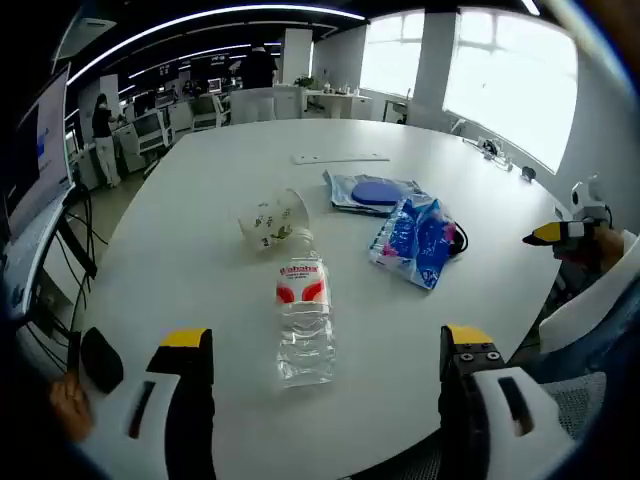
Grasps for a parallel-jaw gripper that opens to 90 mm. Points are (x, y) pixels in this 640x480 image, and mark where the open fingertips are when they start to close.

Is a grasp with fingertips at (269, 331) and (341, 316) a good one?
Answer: Yes

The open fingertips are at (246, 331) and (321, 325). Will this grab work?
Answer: No

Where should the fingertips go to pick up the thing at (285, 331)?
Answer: [[267, 316], [340, 314]]

